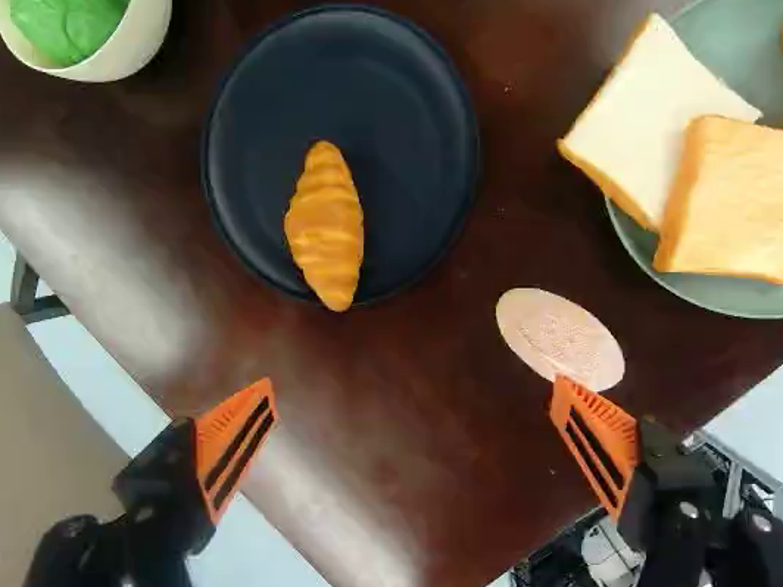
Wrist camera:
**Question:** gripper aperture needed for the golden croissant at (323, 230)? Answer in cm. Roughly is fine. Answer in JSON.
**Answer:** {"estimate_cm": 6}

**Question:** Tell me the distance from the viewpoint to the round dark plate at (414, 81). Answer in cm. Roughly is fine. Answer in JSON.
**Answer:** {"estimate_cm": 31}

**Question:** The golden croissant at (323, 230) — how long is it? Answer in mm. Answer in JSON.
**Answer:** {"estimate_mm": 140}

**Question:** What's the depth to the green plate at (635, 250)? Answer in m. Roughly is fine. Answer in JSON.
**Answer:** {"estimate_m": 0.29}

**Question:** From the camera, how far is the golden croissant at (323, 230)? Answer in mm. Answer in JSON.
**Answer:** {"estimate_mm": 286}

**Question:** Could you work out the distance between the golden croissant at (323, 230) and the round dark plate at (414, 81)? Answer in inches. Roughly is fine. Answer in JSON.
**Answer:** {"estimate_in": 6}

